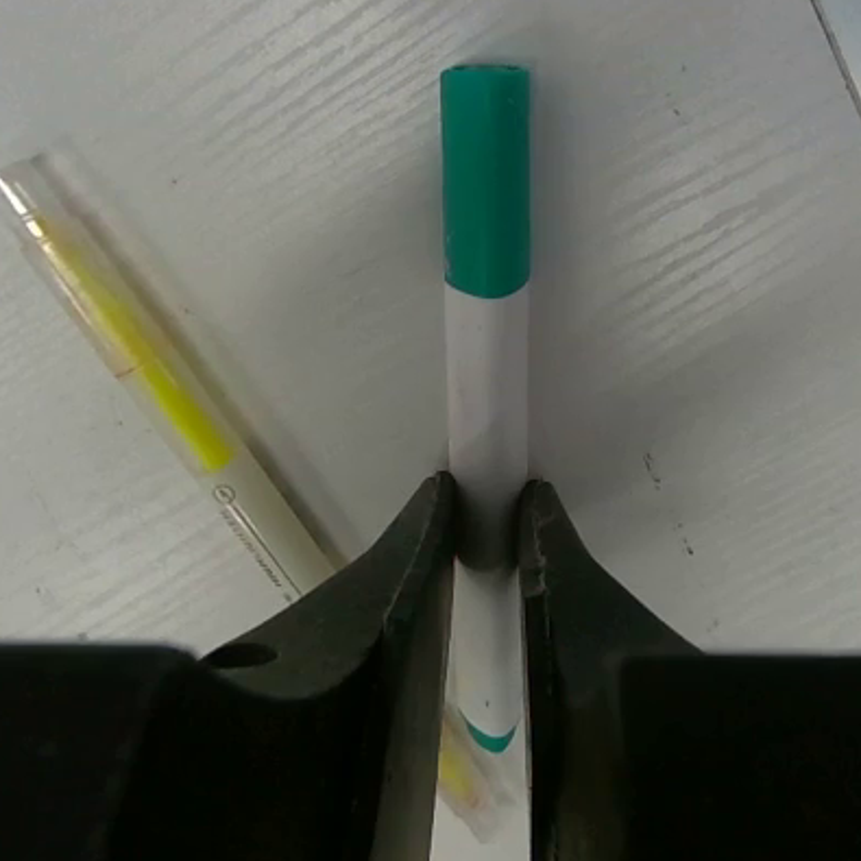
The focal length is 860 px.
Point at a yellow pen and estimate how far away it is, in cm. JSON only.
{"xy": [62, 251], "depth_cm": 12.8}
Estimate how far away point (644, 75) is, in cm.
11.9
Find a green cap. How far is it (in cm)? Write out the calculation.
Position in the image: (484, 99)
Endpoints: (484, 66), (484, 297)
Span in the image = 297 - 66 = 231 px
True span: about 3.0 cm
Depth = focal length * true span / span in the image = 860 * 3.0 / 231 = 11.2 cm
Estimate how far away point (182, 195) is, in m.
0.126
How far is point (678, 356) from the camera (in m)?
0.139
